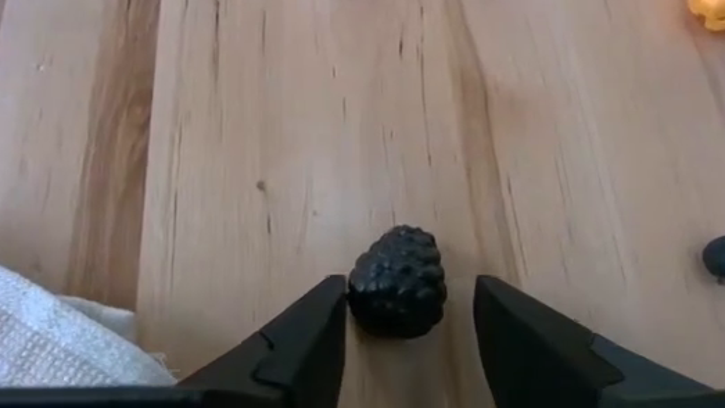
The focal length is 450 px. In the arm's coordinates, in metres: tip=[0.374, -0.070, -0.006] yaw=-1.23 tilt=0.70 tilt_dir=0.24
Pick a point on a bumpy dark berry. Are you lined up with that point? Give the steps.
Bumpy dark berry: at (397, 276)
Going straight down, the gripper lands at: (418, 298)
Error right in the image ≈ -0.006 m
Error up in the image ≈ 0.004 m
Image right, in the arm's axes = (cos(yaw), sin(yaw)) = (cos(-1.23), sin(-1.23)) = (0.334, -0.942)
Image up, in the arm's axes = (-sin(yaw), cos(yaw)) = (0.942, 0.334)
Move = error right × image right + error up × image up = -0.006 × (0.334, -0.942) + 0.004 × (0.942, 0.334) = (0.002, 0.007) m
Goal = tip + move = (0.374, -0.070) + (0.002, 0.007) = (0.376, -0.063) m
Length of the move = √(0.002² + 0.007²) = 0.007 m
Lined up (within 0.02 m)? 0.007 < 0.02, so yes
